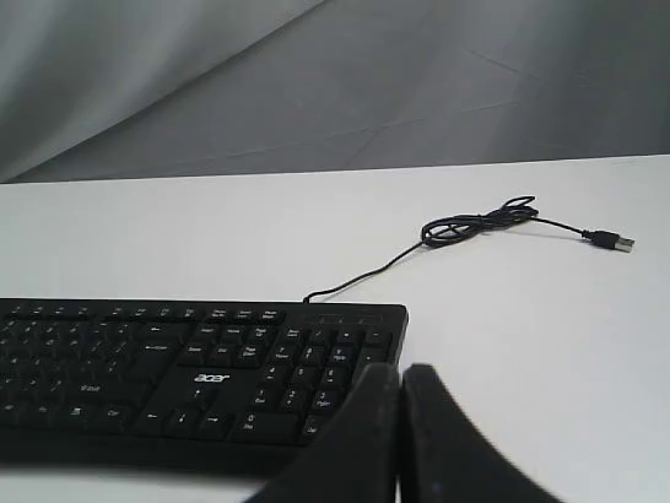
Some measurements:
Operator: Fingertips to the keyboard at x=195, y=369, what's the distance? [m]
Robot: 0.301 meters.
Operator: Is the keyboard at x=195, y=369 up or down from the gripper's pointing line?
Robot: Down.
